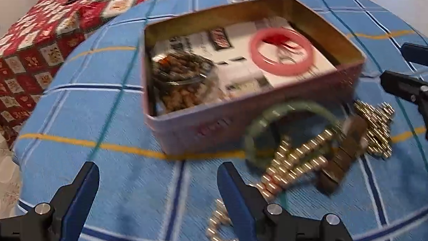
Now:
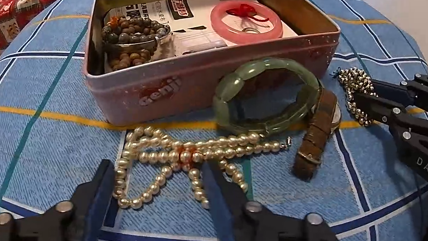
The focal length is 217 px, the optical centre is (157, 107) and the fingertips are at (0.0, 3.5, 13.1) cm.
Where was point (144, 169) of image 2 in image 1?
[198, 194]
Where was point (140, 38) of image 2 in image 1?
[189, 76]
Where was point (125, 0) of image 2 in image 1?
[168, 33]
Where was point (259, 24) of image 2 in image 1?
[293, 51]
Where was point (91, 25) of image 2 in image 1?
[141, 62]
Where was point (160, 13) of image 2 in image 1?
[202, 45]
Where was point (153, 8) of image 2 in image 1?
[195, 40]
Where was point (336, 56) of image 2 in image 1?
[364, 76]
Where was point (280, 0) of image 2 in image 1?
[311, 25]
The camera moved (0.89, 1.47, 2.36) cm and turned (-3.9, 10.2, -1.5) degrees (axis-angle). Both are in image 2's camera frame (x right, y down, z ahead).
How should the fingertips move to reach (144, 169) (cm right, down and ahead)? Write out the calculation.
Match in image 1: (198, 194)
Lens distortion: too large to triangulate
Estimated depth ≈ 12.9 cm
Right of the camera = (x - centre x) · depth / focal length = (144 - 157) · 12.9 / 217 = -0.8 cm
Down from the camera = (y - centre y) · depth / focal length = (169 - 107) · 12.9 / 217 = 3.7 cm
From the fingertips = (right, down, depth) - fingertips = (-0.8, 3.7, 12.9) - (0.0, 3.5, 13.1) = (-0.8, 0.2, -0.2) cm
If I closed now, would that point be between the fingertips? yes
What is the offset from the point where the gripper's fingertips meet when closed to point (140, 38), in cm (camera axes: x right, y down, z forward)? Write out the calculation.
Match in image 1: (189, 76)
Lens distortion: too large to triangulate
Estimated depth ≈ 17.0 cm
Right of the camera ≈ -1.3 cm
Down from the camera ≈ -5.6 cm
From the fingertips = (right, down, depth) - fingertips = (-1.3, -5.6, 17.0) - (0.0, 3.5, 13.1) = (-1.3, -9.1, 3.9) cm
If I closed now, would that point be between the fingertips? no
